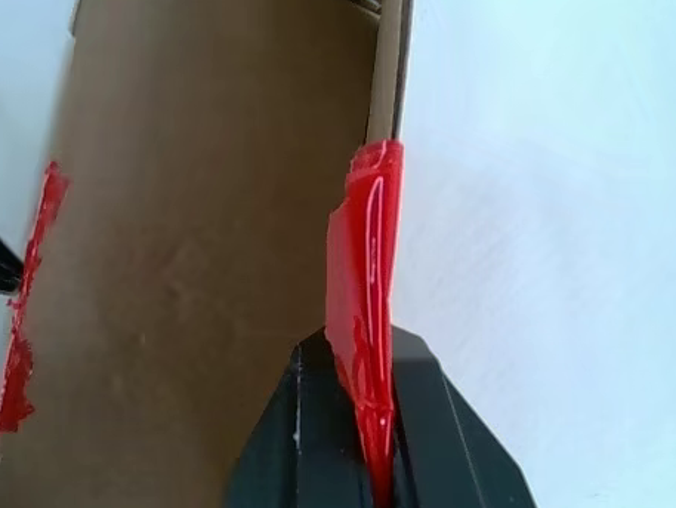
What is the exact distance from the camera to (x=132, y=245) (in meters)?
0.135

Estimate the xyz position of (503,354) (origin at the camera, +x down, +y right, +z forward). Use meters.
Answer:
(0.033, 0.053, 0.187)

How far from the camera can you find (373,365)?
0.064 meters

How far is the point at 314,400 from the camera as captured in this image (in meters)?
0.065

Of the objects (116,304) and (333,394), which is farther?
(116,304)

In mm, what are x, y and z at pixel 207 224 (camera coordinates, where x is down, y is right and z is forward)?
(-7, -31, 140)

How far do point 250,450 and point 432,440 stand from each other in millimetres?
19

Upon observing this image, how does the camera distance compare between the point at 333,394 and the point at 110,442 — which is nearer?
the point at 333,394

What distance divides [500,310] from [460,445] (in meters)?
0.136

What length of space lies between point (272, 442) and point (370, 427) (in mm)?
11

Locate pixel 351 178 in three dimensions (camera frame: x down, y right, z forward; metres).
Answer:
(-0.009, 0.002, 0.071)

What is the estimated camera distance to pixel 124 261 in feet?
0.438

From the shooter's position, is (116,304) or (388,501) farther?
(116,304)

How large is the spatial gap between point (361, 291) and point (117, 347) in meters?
0.080

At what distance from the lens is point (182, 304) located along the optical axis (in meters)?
0.133

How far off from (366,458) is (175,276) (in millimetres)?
87

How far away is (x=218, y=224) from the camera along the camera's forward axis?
14.0cm

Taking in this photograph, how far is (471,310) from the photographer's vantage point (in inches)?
7.45

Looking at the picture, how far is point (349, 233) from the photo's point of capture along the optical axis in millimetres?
69

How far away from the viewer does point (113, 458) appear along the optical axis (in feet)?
0.376

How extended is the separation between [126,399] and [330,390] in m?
0.072
